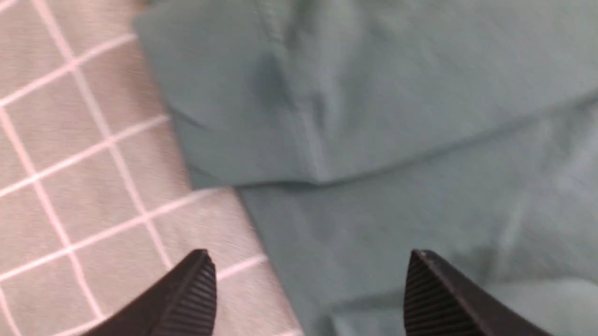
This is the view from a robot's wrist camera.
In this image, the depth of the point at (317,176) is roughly 19.2 cm.
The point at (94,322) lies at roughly 21.6 cm from the camera.
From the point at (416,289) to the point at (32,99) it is 20.0 cm.
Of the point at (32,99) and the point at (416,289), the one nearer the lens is the point at (416,289).
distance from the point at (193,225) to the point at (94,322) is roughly 7.4 cm
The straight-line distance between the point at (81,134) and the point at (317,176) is 11.6 cm.
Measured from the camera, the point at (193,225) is 20.5 cm away.
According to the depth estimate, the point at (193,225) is 20.5 cm from the camera.
